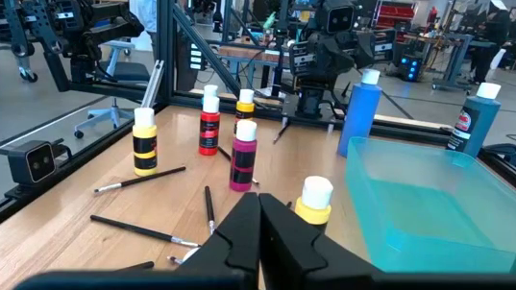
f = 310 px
Which side of the yellow bottle at pixel column 143, row 130, left or right as the camera sees it, would you poke so that it slides farther from the tall pink bottle at pixel column 246, row 144?
Answer: right
After rotating the image 360 degrees, does the tall pink bottle at pixel column 246, row 144 appear to the left of the yellow bottle at pixel column 143, row 130?
Answer: no
